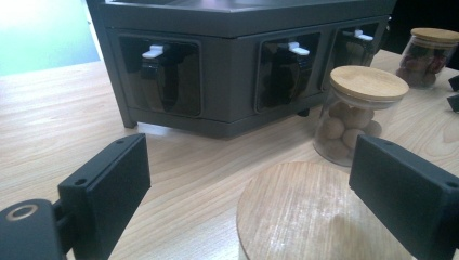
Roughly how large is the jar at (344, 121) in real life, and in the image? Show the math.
Physical span ≈ 9.5 cm
Opposite edges: (324, 156), (376, 69)
Span in the image = √((376 - 324)² + (156 - 69)²) = 101 px
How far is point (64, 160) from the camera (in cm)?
23.7
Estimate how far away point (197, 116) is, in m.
0.250
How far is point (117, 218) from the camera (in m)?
0.075
